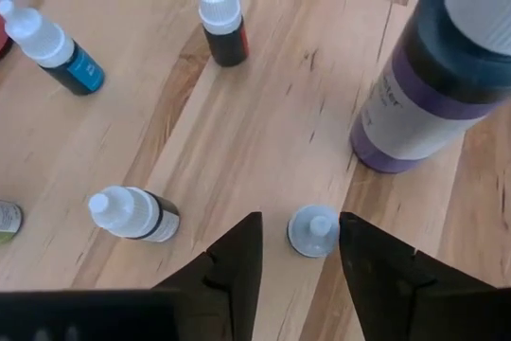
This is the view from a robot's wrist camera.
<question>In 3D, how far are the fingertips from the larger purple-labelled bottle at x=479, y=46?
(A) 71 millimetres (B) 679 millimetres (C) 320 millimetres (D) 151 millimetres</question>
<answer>A</answer>
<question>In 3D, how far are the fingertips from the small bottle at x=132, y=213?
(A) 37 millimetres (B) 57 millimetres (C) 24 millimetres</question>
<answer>B</answer>
